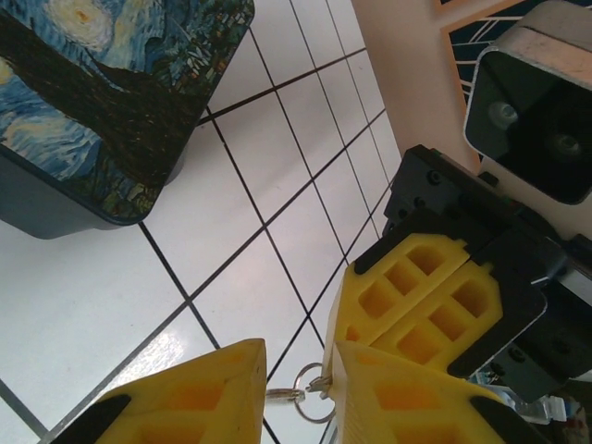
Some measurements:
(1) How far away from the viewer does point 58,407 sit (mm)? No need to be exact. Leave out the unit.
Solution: 176
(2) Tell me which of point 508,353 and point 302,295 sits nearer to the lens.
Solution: point 508,353
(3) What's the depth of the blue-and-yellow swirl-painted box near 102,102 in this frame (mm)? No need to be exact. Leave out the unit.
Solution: 137
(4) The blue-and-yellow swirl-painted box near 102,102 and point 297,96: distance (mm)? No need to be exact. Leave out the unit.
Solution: 279
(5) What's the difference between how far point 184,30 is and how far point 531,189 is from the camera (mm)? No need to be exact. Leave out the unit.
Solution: 38
